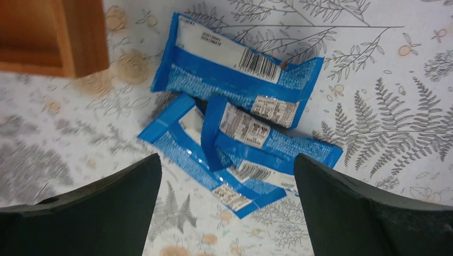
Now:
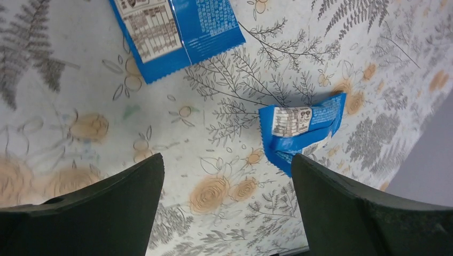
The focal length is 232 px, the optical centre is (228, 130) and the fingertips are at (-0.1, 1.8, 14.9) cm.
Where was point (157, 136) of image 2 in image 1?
[242, 242]
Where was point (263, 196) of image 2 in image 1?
out of view
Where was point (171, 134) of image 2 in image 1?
[250, 241]
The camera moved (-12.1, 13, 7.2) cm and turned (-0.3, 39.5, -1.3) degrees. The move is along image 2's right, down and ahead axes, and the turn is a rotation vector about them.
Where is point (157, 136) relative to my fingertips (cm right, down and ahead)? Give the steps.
Same point in image 1: (242, 242)
Lens distortion: small
Corrected for the turn = (242, 242) rotated by (0.3, -39.5, 1.3) degrees = (56, 265)
Shift in y = 265 - 136 = 129 px
Pixels from centre = 265 - 130 = 135 px
Depth = (focal length * move down - pixels from centre * move ahead) / shift = (232 * 13 - 135 * 7.2) / 129 = (3016 - 972) / 129 = 2044 / 129 = 15.8 cm
Right of the camera = (x - centre x) * depth / focal length = (157 - 228) * 15.8 / 232 = -4.8 cm
Down from the camera = (y - centre y) * depth / focal length = (136 - 130) * 15.8 / 232 = 0.4 cm
Offset = (right, down, depth) - fingertips = (-4.8, 0.4, 15.8) - (-0.1, 1.8, 14.9) = (-4.7, -1.4, 0.9) cm
Would closing now pinch that exact spot? no
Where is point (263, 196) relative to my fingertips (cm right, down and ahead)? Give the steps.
Same point in image 1: out of view, so can't triangulate
Depth: about 25.7 cm
Right of the camera = (x - centre x) * depth / focal length = (263 - 228) * 25.7 / 232 = 3.9 cm
Down from the camera = (y - centre y) * depth / focal length = (196 - 130) * 25.7 / 232 = 7.3 cm
Offset = (right, down, depth) - fingertips = (3.9, 7.3, 25.7) - (-0.1, 1.8, 14.9) = (4.0, 5.5, 10.8) cm
Would closing now pinch that exact spot? no
